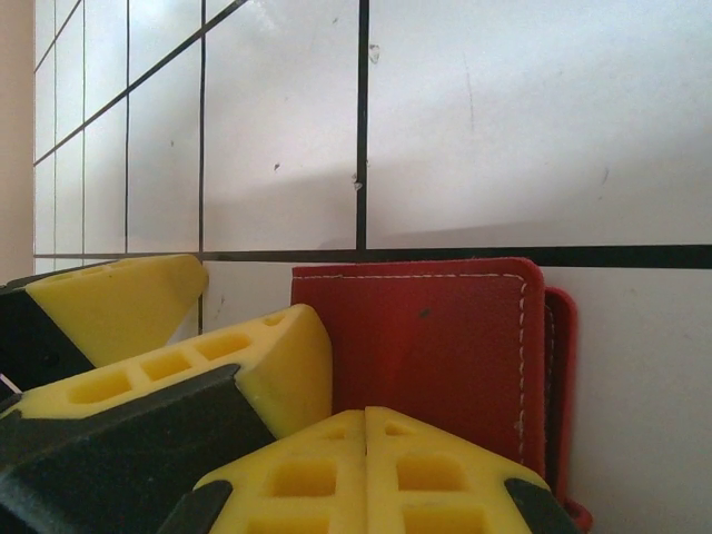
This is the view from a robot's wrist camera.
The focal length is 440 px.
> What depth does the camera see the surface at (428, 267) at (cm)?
9.6 centimeters
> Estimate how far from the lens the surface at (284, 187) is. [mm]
151 millimeters
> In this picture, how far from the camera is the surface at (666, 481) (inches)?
2.9 inches
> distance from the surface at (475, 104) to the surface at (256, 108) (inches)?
3.7 inches
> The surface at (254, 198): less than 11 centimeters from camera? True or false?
false
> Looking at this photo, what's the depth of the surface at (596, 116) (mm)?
81 millimeters
